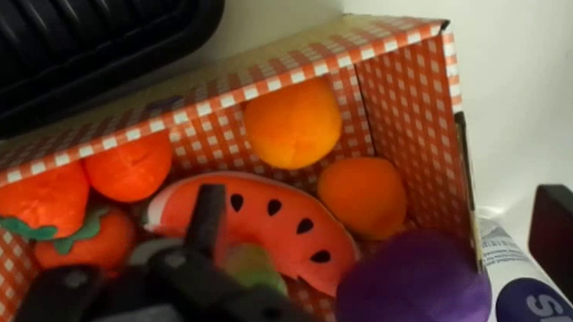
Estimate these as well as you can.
Seen from the camera, the spot at (283,195) lies at a depth of 34.7 cm.
Seen from the camera, the spot at (349,302) lies at a depth of 30.1 cm.
Seen from the camera, the purple plush located at (417,284) lies at a depth of 28.3 cm.
Seen from the camera, the spot at (431,245) lies at a depth of 29.5 cm.
Seen from the camera, the spot at (56,96) lies at a depth of 30.0 cm.
Seen from the camera, the spot at (70,62) lies at a depth of 31.7 cm.
Relative to the camera, the spot at (362,163) sits at a depth of 35.4 cm.
The spot at (290,30) sits 33.7 cm from the camera.
